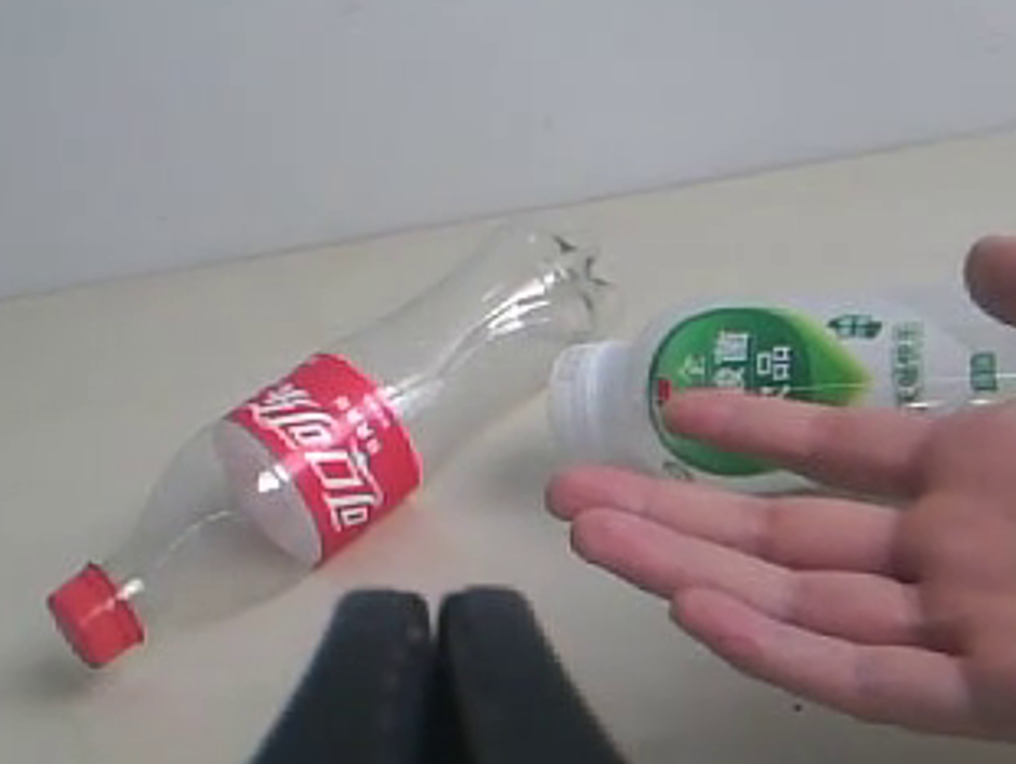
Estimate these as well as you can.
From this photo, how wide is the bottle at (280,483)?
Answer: roughly 2.4in
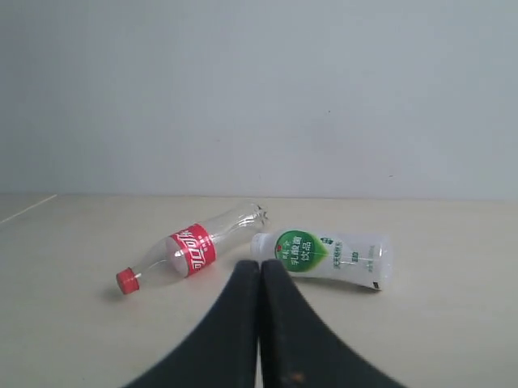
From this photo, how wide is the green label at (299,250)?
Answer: roughly 2.5in
